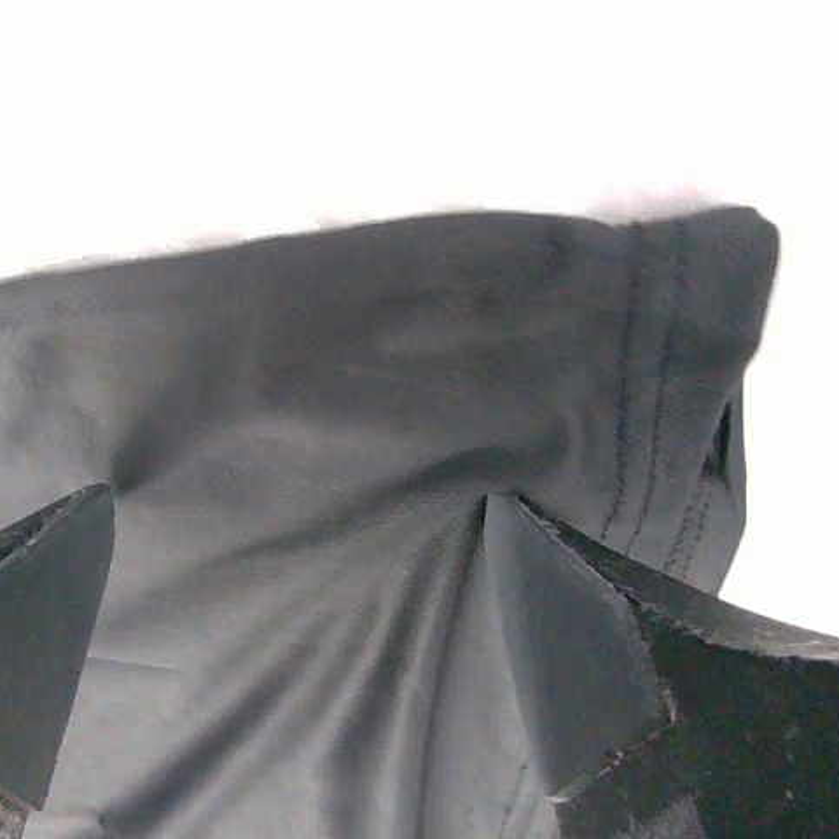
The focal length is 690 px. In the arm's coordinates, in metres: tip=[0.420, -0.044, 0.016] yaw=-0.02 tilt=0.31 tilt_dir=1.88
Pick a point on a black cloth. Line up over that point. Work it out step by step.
Black cloth: at (299, 409)
Going straight down, the gripper lands at: (295, 501)
Gap right in the image ≈ 0.001 m
Gap up in the image ≈ 0.025 m
Image right, in the arm's axes = (cos(yaw), sin(yaw)) = (cos(-0.02), sin(-0.02)) = (1.000, -0.020)
Image up, in the arm's axes = (-sin(yaw), cos(yaw)) = (0.020, 1.000)
Move = gap right × image right + gap up × image up = 0.001 × (1.000, -0.020) + 0.025 × (0.020, 1.000) = (0.002, 0.025) m
New position = tip + move = (0.420, -0.044) + (0.002, 0.025) = (0.422, -0.019) m
Distance to move = √(0.002² + 0.025²) = 0.025 m
Lined up before moving (within 0.02 m)? 0.025 ≥ 0.02, so no
